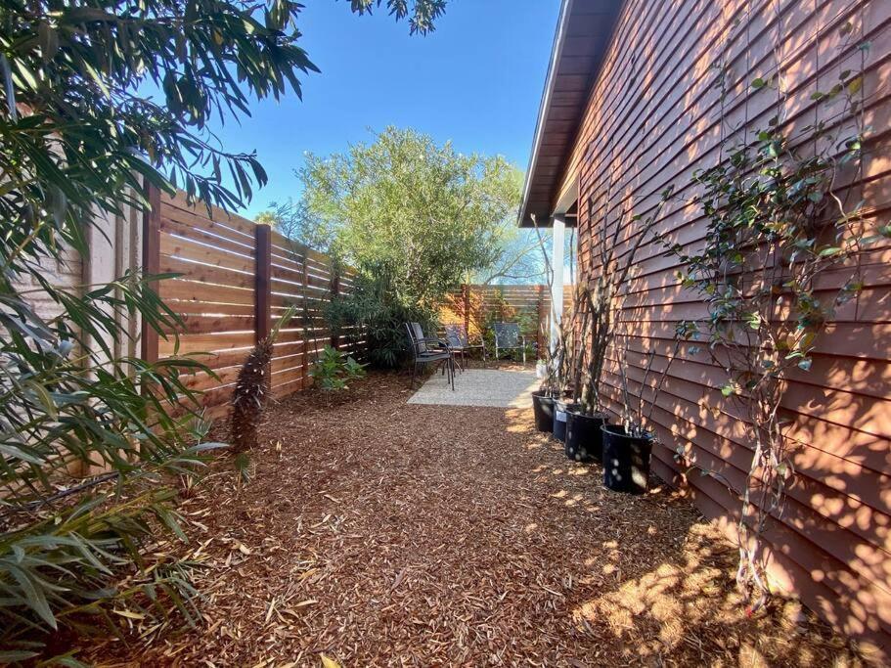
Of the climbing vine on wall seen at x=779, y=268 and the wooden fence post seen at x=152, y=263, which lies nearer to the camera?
The climbing vine on wall.
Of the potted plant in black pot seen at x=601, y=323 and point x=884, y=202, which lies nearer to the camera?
Point x=884, y=202.
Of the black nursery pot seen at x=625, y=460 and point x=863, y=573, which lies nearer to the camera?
Point x=863, y=573.
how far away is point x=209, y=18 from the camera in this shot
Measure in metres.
1.609 metres.
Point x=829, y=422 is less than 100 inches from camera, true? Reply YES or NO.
YES.
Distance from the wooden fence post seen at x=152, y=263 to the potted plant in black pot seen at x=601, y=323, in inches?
124.5 inches.
